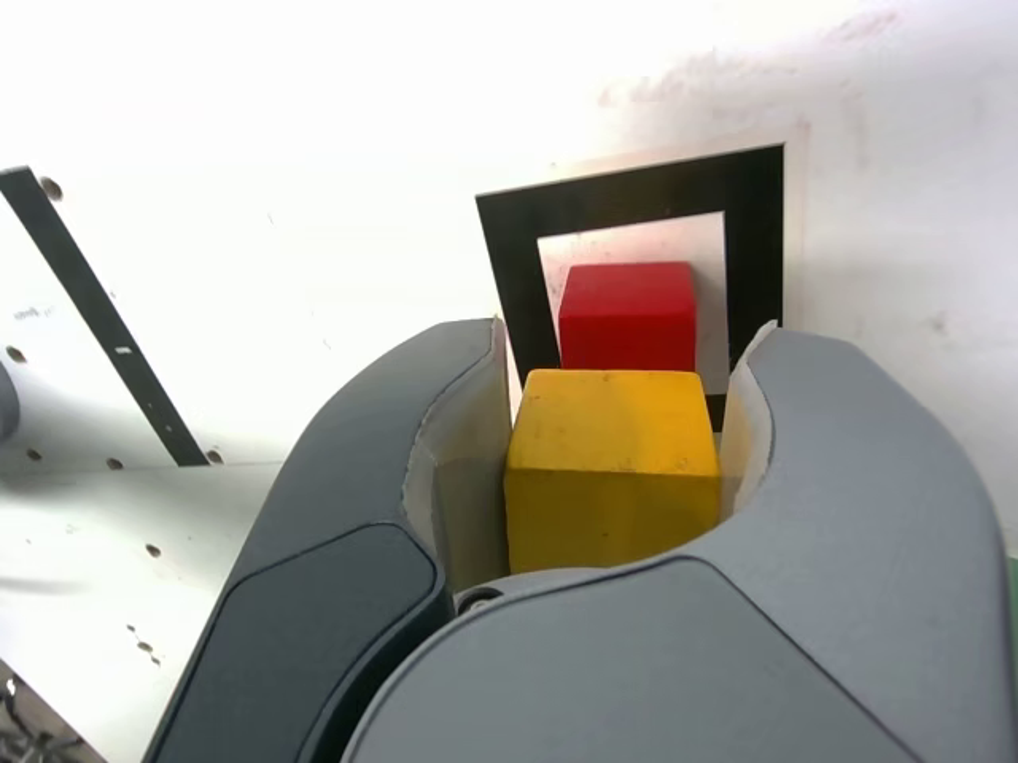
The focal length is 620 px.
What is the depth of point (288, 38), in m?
0.194
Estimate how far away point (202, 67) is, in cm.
20.4
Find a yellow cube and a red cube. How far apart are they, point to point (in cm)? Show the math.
Yellow cube: at (613, 480), depth ≈ 11.1 cm
Red cube: at (627, 317), depth ≈ 17.5 cm
Difference across the image ≈ 3.9 cm
Depth difference = 17.5 − 11.1 = 6.4 cm
Distance = √(difference across the image² + depth difference²) = √(3.9² + 6.4²) = 7.5 cm
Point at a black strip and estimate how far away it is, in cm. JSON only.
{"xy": [26, 207], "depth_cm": 24.7}
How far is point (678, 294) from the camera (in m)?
0.183
